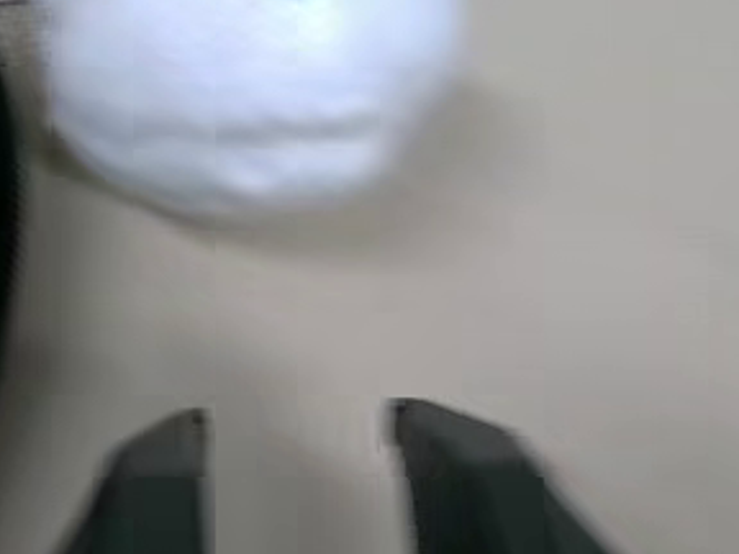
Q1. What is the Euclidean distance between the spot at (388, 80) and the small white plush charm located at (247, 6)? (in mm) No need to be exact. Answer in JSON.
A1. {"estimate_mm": 23}

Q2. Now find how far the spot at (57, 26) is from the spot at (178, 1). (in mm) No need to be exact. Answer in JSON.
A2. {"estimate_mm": 24}

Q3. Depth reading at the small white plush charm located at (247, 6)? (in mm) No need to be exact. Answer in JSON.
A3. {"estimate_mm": 143}

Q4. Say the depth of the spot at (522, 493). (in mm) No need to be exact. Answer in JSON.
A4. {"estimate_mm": 80}

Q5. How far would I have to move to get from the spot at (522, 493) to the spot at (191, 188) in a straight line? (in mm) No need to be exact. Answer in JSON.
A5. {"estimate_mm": 88}

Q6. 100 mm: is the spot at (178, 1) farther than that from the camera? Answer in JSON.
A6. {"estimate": true}

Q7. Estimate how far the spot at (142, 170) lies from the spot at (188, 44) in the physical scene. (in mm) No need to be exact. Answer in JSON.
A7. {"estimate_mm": 22}

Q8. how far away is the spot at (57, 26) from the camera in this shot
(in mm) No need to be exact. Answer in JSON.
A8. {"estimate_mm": 155}

